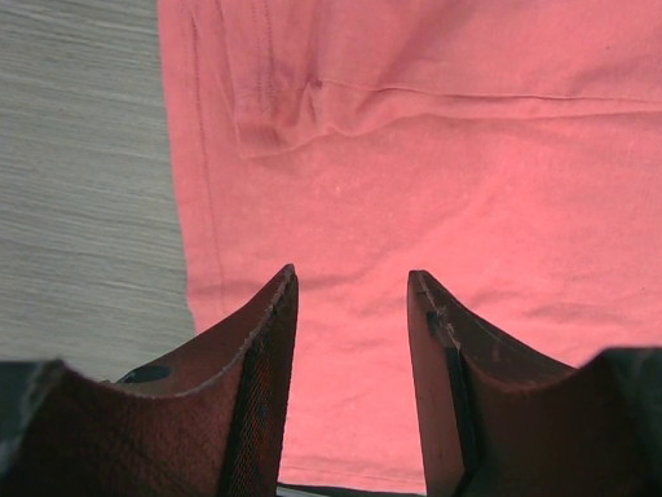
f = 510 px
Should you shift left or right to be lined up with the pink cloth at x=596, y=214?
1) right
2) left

1

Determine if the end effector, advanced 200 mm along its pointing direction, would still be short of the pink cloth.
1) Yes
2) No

2

